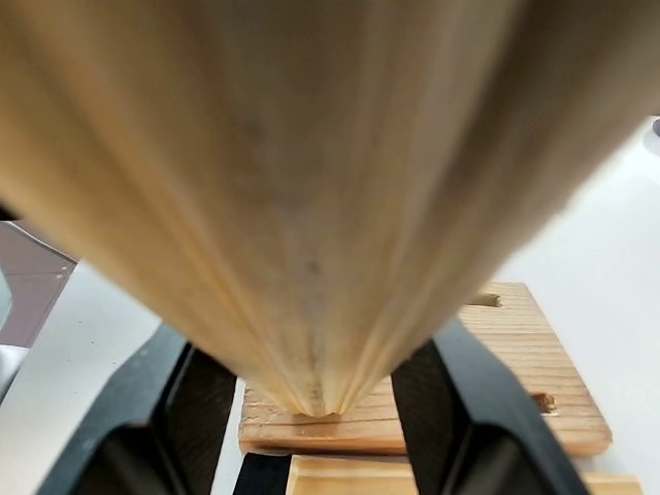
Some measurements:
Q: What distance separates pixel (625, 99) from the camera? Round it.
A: 4 centimetres.
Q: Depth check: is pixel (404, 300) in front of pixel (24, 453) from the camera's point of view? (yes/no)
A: Yes.
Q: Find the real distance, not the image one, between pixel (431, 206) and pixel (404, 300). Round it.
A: 2 centimetres.
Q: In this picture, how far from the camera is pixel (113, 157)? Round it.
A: 4 centimetres.
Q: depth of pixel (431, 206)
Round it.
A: 5 centimetres.
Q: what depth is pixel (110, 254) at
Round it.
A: 5 centimetres.
